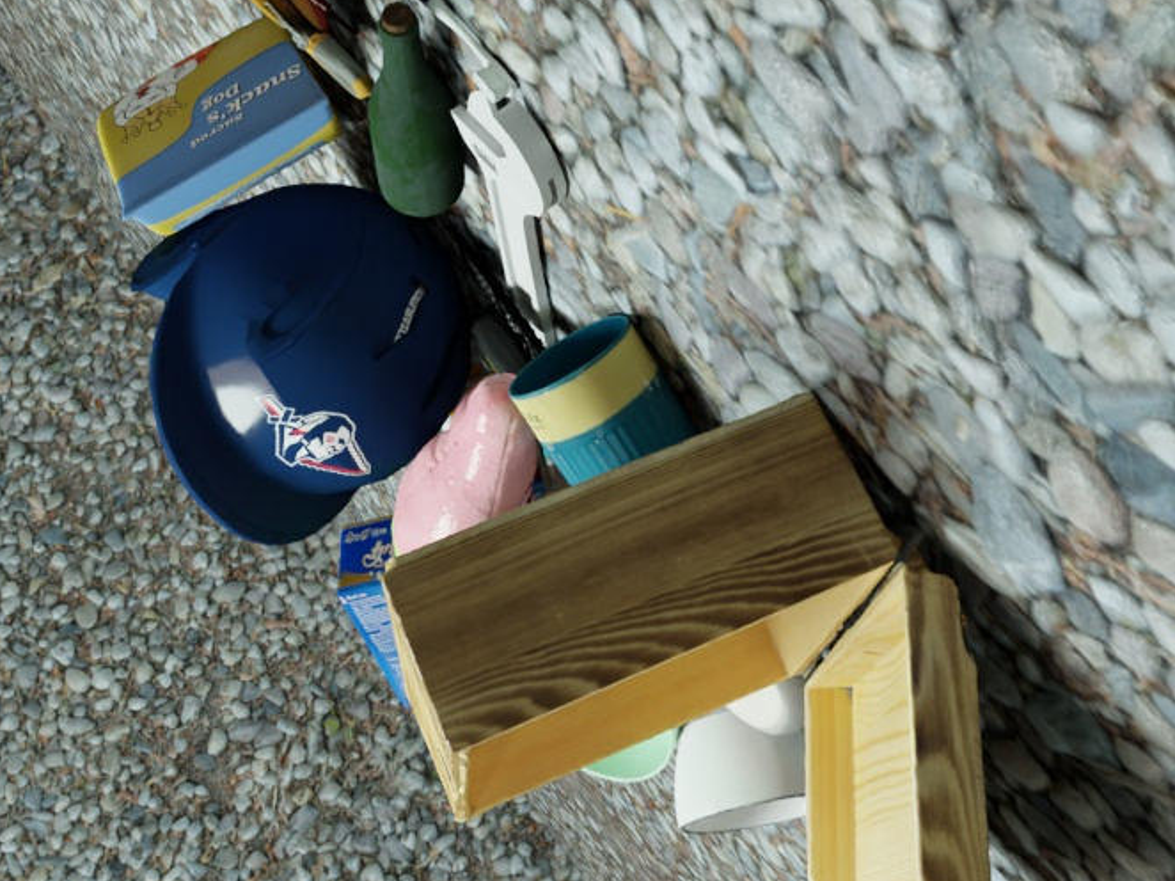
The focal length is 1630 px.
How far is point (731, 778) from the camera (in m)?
1.065
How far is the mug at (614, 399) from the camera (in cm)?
96.2
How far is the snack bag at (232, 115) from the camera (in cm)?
113.9
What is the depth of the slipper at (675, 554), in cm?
106.7
